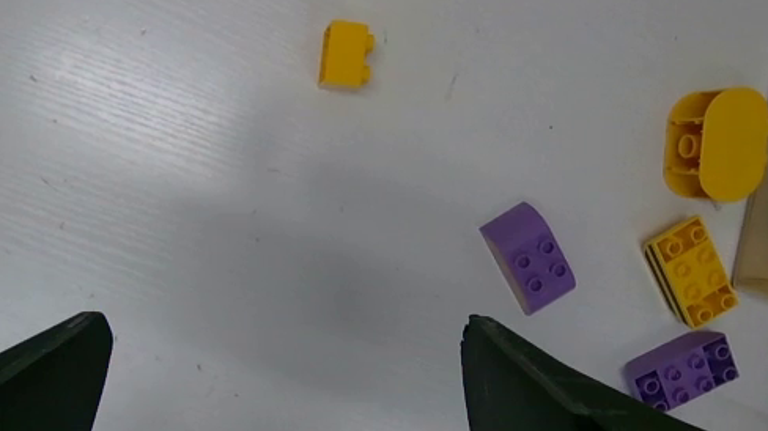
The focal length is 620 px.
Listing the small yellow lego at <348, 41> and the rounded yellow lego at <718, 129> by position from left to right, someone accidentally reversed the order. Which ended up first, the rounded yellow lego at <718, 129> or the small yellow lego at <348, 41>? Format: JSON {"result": "the rounded yellow lego"}
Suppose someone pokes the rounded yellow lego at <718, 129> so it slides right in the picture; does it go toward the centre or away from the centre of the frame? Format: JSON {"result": "away from the centre"}
